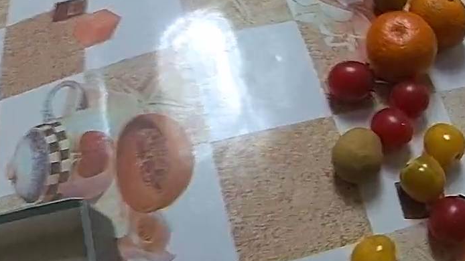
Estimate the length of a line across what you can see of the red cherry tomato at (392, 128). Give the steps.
True size ≈ 2.0 cm
Opposite edges: (381, 109), (403, 145)
Size in the image = √((403 − 381)² + (145 − 109)²) = 42 px
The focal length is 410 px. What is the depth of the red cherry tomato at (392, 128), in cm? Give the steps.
Distance = focal length × true size ÷ size in the image = 410 × 2.0 ÷ 42 = 19.5 cm
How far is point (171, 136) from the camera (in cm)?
20.7
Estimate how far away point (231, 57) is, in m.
0.223
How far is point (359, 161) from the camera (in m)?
0.177
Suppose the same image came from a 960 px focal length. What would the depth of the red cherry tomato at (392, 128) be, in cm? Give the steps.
Distance = focal length × true size ÷ size in the image = 960 × 2.0 ÷ 42 = 45.7 cm
